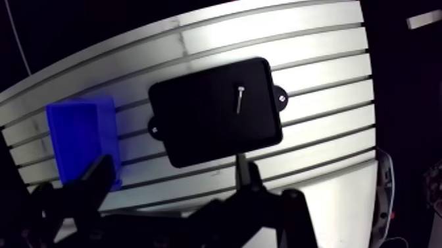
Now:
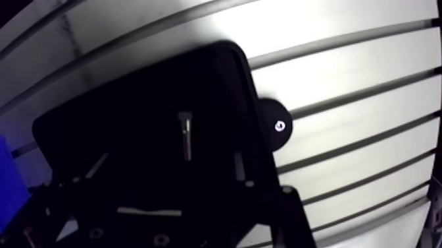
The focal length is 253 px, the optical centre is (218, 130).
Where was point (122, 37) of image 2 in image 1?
[210, 49]
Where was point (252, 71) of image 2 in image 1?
[272, 72]
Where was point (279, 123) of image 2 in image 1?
[282, 97]
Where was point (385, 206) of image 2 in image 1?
[347, 159]
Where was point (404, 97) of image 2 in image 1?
[350, 90]
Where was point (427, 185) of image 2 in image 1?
[374, 150]
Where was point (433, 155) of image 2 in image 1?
[374, 128]
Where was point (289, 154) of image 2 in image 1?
[286, 115]
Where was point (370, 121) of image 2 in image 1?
[330, 101]
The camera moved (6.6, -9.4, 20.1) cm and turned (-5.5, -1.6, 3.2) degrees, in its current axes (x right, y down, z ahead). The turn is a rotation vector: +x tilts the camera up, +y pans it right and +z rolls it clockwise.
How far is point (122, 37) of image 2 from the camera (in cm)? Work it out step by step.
Same point in image 1: (210, 49)
Lens distortion: too large to triangulate
Depth ~ 17.9 cm
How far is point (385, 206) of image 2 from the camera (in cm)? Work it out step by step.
Same point in image 1: (347, 159)
Lens distortion: too large to triangulate
Depth ~ 25.2 cm
